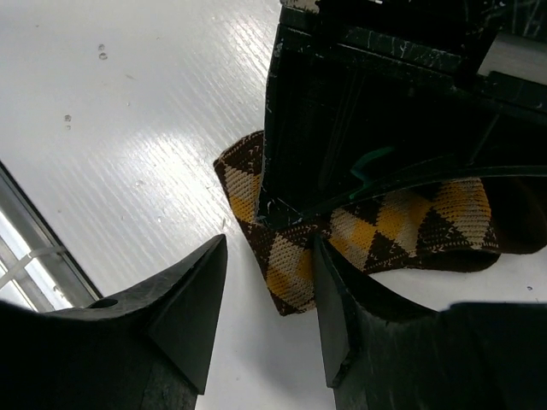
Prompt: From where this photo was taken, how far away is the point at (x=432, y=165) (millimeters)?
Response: 102 mm.

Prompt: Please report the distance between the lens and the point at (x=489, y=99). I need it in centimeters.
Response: 7.8 cm.

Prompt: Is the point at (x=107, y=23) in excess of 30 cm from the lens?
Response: No.

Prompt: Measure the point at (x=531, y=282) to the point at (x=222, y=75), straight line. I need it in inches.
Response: 7.1 in.

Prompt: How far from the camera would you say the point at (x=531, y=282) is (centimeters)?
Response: 15.7 cm.

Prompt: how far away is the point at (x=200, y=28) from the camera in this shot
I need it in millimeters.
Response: 175 mm.

